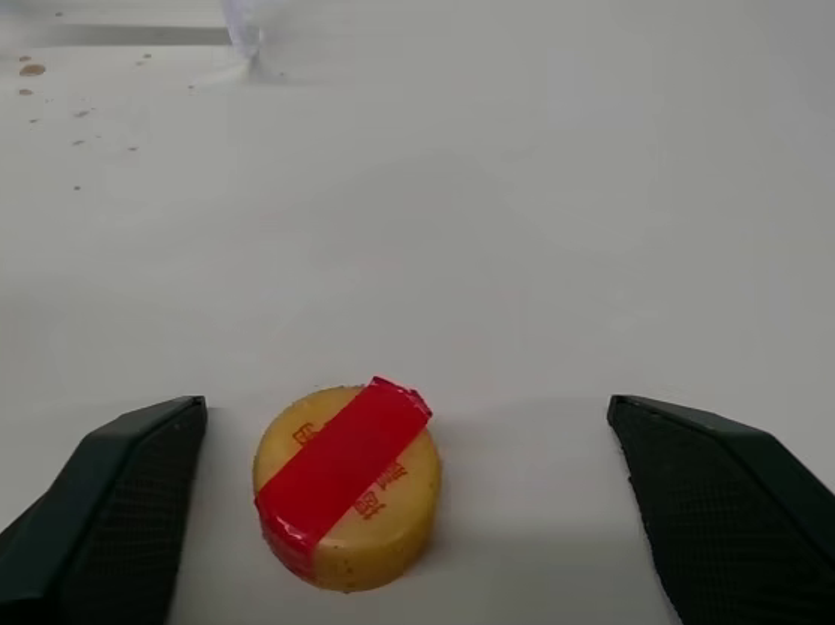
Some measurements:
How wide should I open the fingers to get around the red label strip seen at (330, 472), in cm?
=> 1.1 centimeters.
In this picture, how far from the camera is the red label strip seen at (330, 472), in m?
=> 0.082 meters.
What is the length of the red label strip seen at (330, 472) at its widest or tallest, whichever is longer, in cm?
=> 3.0 centimeters.
